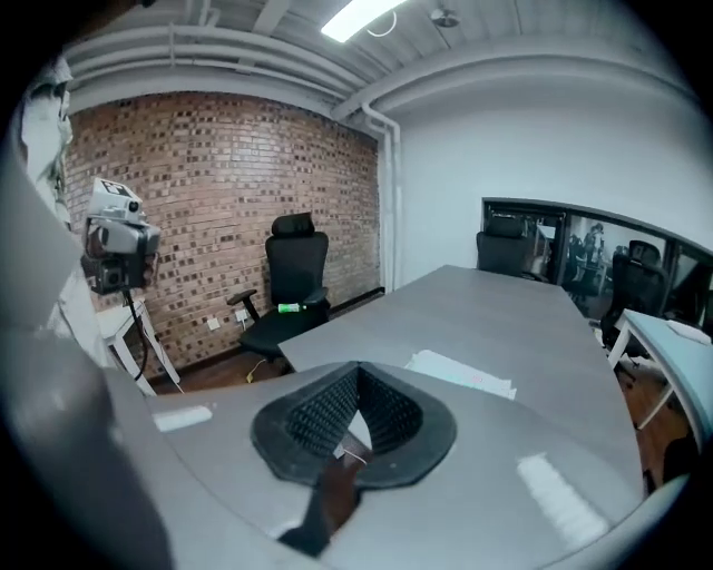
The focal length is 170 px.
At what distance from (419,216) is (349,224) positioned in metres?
0.852

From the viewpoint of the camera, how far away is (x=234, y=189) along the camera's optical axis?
107.3cm

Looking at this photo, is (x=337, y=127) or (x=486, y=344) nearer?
(x=486, y=344)

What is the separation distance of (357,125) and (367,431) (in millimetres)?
2590

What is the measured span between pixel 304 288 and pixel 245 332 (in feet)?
1.642

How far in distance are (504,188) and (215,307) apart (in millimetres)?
2813

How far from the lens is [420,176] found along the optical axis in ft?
5.659

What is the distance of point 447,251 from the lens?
1757 mm

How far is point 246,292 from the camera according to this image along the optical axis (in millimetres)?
1019

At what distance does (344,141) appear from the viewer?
168.6cm

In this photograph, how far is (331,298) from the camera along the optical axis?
2014 mm

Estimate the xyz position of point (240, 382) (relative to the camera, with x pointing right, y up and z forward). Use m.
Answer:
(-0.937, -0.809, 1.040)

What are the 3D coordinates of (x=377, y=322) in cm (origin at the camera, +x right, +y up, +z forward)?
(5.4, -12.6, 49.1)

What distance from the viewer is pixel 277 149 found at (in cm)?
122.0

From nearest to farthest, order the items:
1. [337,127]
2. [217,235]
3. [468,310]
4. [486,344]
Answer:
[486,344] < [468,310] < [217,235] < [337,127]

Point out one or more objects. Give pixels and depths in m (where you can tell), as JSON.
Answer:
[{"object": "brick wall", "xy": [223, 188], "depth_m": 1.011}, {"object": "strip light", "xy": [357, 18]}]

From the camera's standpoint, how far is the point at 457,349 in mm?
346

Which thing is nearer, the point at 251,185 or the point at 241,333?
the point at 251,185
